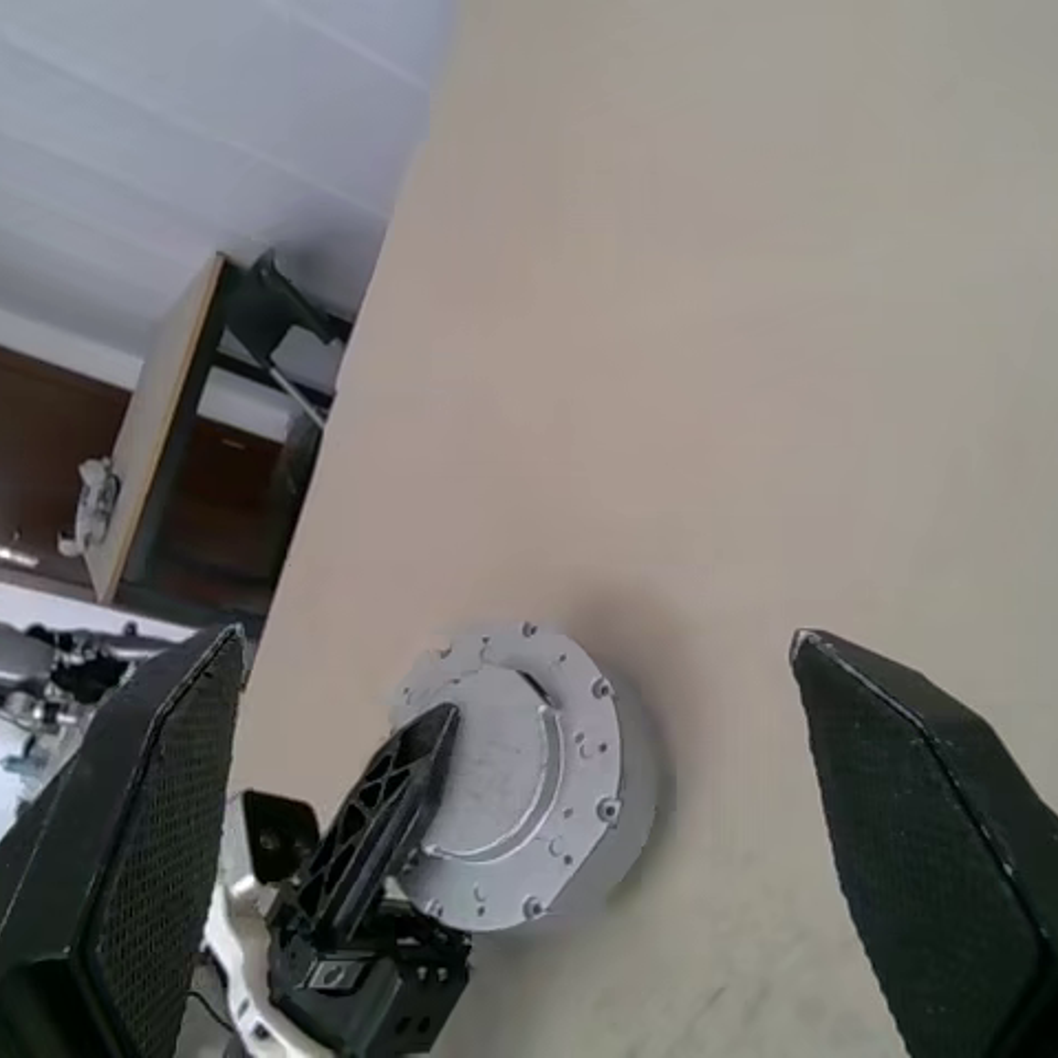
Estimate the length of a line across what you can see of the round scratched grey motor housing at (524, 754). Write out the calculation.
Actual size ≈ 8.5 cm
Edges: (519, 624), (531, 922)
Size in pixels = √((531 − 519)² + (922 − 624)²) = 298 px
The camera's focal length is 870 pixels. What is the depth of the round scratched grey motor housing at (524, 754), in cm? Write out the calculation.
Depth = focal length × actual size ÷ size in pixels = 870 × 8.5 ÷ 298 = 24.8 cm
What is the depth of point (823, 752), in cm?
9.6
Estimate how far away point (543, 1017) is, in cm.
24.6
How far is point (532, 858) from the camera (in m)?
0.23
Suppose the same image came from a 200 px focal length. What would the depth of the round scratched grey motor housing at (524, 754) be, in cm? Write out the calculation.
Depth = focal length × actual size ÷ size in pixels = 200 × 8.5 ÷ 298 = 5.7 cm
